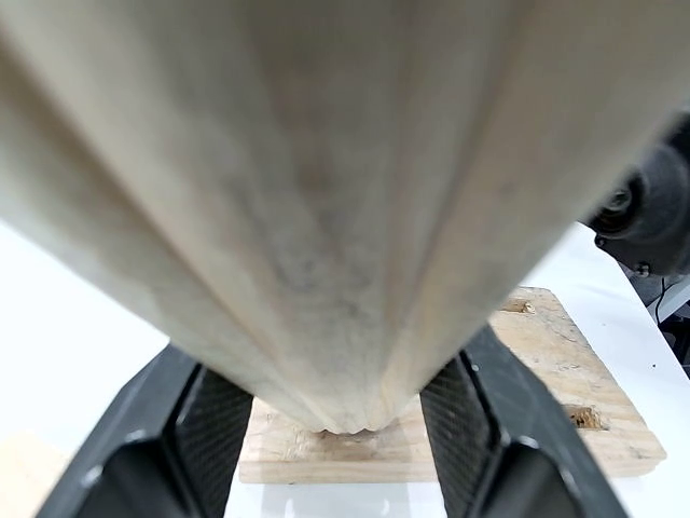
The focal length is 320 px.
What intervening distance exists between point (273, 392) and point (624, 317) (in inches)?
14.36

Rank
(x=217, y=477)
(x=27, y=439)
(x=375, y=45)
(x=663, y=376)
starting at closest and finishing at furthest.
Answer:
(x=375, y=45)
(x=217, y=477)
(x=27, y=439)
(x=663, y=376)

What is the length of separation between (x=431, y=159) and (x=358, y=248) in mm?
14

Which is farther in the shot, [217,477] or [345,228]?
[217,477]

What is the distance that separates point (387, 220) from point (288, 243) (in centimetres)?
1.3

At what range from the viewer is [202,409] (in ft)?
0.199

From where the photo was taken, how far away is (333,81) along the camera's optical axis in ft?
0.101

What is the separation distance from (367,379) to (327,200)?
44 mm

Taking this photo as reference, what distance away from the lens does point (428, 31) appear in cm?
2.9

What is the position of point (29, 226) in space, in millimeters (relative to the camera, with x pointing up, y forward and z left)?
(6, 38, 38)

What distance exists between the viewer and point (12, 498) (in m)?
0.123

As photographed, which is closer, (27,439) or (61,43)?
(61,43)

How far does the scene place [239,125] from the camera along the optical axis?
0.107 feet

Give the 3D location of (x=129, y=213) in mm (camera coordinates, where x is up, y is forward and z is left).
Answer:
(8, 39, 26)

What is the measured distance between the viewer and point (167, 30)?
29 mm

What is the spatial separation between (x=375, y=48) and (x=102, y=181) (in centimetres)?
3.2

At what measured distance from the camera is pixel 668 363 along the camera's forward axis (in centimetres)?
27.2

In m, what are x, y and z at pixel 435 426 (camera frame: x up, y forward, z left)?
(-0.033, 0.072, -0.020)

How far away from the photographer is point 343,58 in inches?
1.17

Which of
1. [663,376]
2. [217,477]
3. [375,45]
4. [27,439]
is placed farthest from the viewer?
[663,376]

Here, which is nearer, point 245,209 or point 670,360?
point 245,209

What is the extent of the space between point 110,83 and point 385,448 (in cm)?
14.8

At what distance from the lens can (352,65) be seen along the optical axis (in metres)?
0.030
